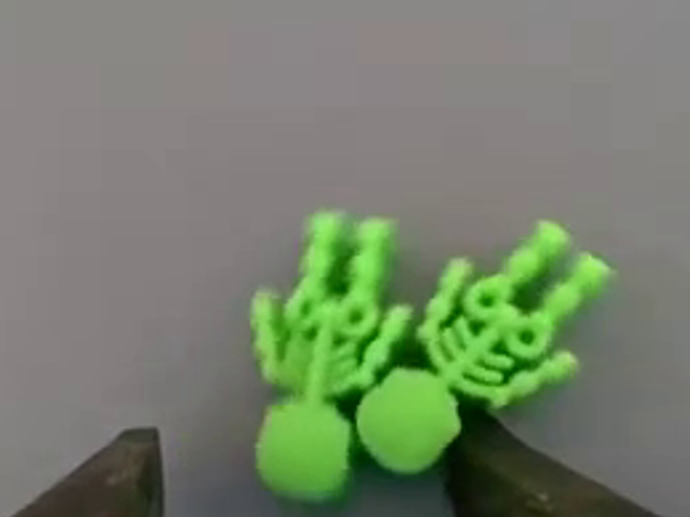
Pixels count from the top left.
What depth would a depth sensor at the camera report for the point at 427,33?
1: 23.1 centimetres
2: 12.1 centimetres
2
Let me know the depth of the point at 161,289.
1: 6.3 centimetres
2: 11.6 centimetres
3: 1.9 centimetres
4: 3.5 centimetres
2
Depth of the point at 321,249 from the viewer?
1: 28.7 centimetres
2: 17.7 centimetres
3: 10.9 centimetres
3
